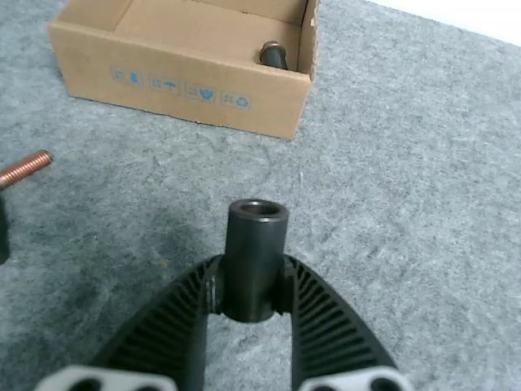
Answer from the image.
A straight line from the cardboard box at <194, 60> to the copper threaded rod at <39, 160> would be 10cm long.
